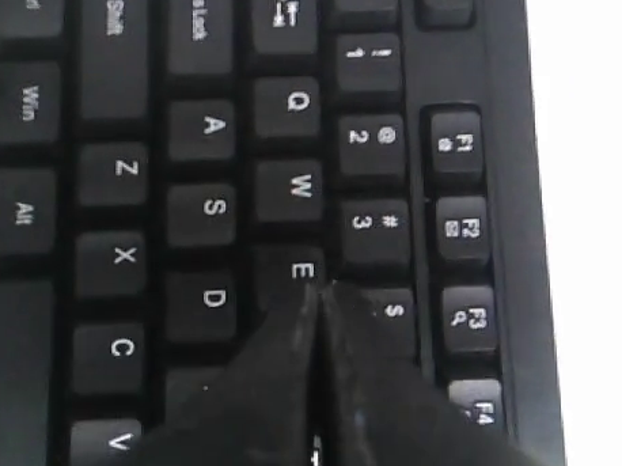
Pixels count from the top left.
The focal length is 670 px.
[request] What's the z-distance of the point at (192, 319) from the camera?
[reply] 0.145 m
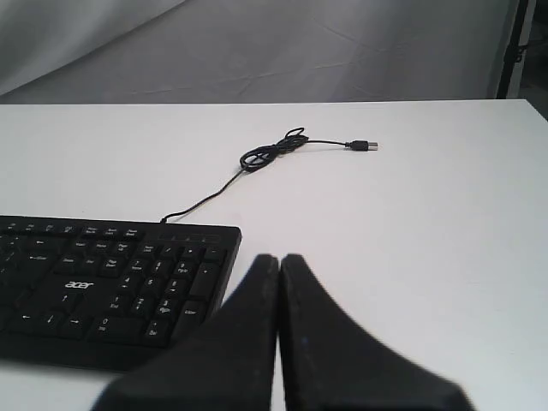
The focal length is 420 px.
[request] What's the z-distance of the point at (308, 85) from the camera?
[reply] 1.081 m
